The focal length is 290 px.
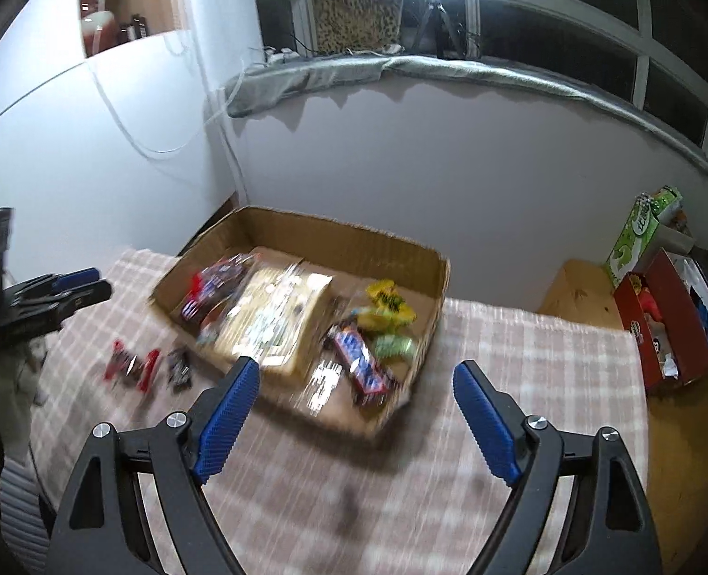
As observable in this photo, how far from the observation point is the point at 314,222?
0.295m

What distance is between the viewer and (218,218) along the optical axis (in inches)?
31.17

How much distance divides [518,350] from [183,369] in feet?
1.074

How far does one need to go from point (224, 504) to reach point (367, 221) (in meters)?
0.691

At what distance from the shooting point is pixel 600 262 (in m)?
0.596

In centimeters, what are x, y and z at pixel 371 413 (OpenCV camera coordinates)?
(1.4, 9.9, 21.1)

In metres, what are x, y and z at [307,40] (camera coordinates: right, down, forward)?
(-0.201, -1.057, 0.884)

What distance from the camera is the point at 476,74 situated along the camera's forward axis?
15.69 inches

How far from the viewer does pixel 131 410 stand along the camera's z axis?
21.9 cm

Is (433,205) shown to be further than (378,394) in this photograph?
Yes

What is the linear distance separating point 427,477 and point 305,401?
0.115 metres

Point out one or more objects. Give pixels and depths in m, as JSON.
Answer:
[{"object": "glossy chocolate bar", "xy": [360, 359], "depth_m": 0.221}, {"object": "shallow cardboard box", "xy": [353, 238], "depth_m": 0.283}, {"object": "flat pale cake packet", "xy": [278, 317], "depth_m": 0.243}]

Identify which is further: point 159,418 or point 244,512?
point 159,418

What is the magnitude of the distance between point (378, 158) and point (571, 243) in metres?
0.550

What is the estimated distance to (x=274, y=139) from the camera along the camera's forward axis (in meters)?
0.628

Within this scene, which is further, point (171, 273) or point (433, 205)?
point (433, 205)

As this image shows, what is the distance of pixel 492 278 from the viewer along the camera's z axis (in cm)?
76.5

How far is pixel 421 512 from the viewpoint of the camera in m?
0.157
